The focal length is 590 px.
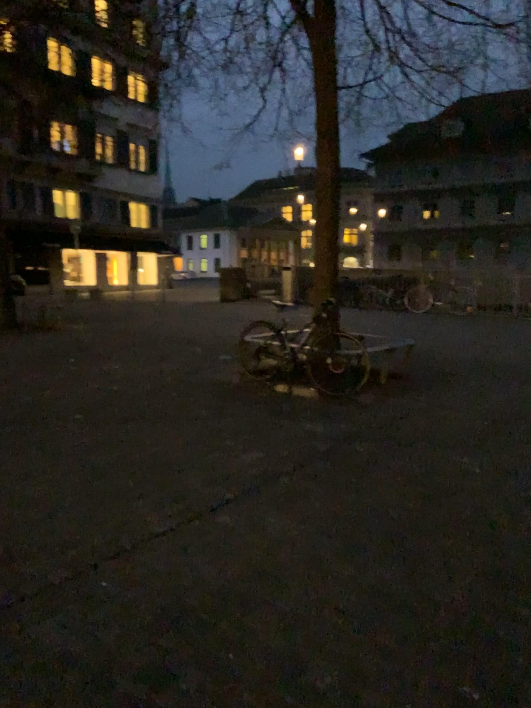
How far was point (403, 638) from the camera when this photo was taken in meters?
2.13

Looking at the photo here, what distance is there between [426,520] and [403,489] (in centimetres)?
42

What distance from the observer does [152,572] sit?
254 cm

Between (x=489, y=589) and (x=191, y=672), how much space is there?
132cm

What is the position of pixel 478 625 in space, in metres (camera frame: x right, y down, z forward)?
(0.81, 1.05, 2.23)

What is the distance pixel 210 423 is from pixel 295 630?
281cm

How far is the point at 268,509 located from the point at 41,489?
4.36 feet

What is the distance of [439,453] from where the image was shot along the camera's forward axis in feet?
13.8

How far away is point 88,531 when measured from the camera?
291cm

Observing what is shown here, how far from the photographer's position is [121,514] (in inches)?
122

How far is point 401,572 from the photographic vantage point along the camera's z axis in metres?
2.59

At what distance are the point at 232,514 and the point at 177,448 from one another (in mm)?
1196

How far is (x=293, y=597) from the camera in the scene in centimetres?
238

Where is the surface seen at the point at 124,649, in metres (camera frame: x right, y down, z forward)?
(-0.48, 1.04, 2.02)

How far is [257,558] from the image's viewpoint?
2684mm

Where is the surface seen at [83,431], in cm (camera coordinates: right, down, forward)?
(-142, 67, 461)

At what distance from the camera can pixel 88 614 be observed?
87.8 inches
